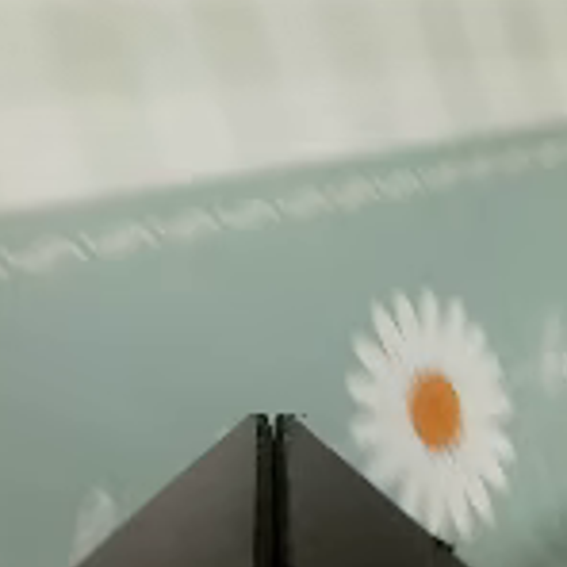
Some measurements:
closer to camera: the surface at x=419, y=385 or the surface at x=561, y=193?

surface at x=419, y=385

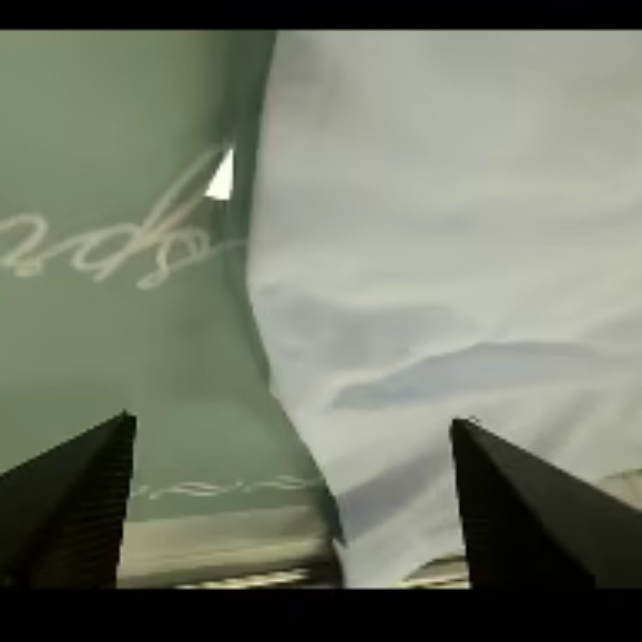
closer to camera: the surface at x=427, y=271 or the surface at x=417, y=134?

surface at x=417, y=134

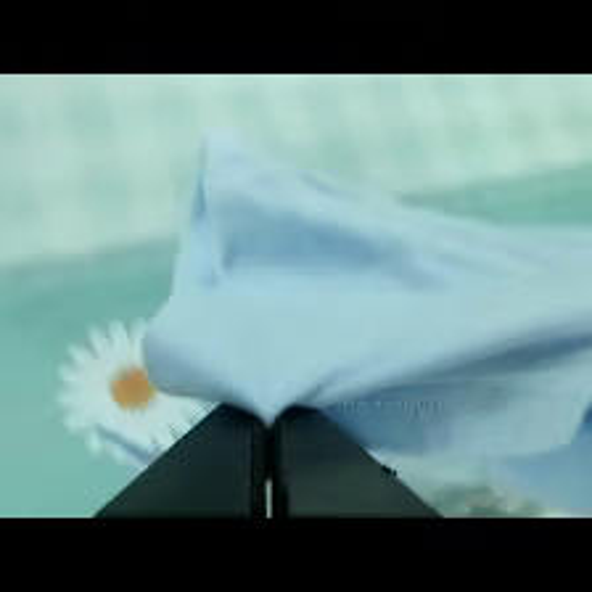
closer to camera: the surface at x=125, y=310 or the surface at x=527, y=220?

surface at x=125, y=310

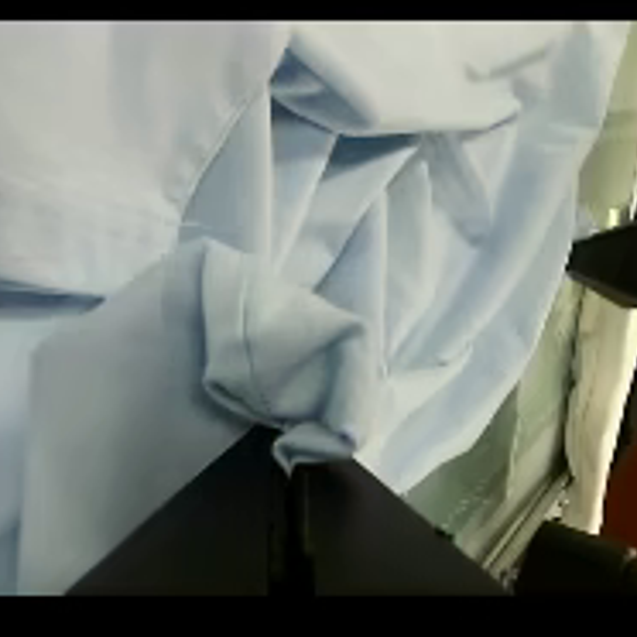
closer to camera: the surface at x=505, y=107 or the surface at x=125, y=66?

surface at x=125, y=66

